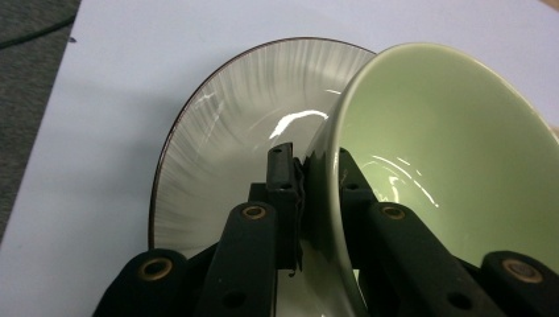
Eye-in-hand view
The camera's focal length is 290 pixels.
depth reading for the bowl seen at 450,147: 17.0 cm
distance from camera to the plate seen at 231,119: 12.8 cm
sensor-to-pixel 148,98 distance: 13.3 cm
